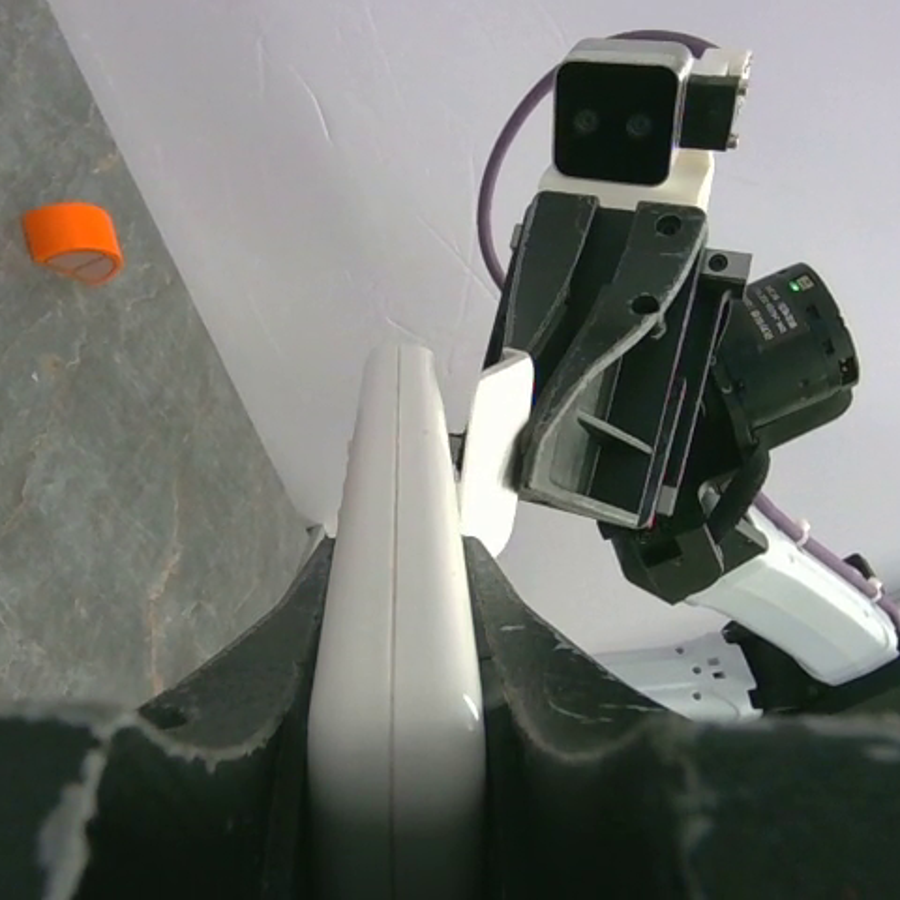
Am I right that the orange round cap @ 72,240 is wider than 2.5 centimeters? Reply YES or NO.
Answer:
YES
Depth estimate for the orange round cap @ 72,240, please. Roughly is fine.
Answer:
From the lens, the orange round cap @ 72,240 is about 50 centimeters away.
